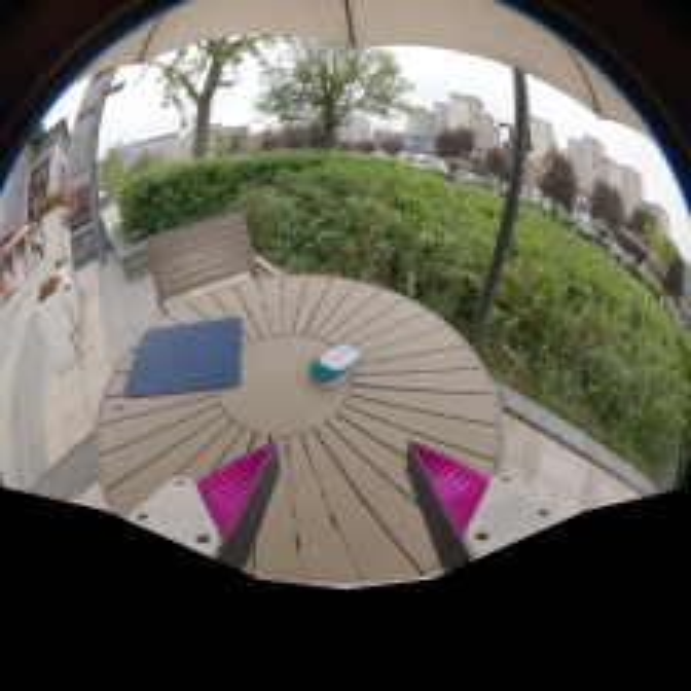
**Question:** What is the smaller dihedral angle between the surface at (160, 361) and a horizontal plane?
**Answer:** 2 degrees.

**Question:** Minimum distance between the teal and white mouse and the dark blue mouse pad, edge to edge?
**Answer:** 12.7 cm.

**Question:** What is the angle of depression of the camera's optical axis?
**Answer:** 41 degrees.

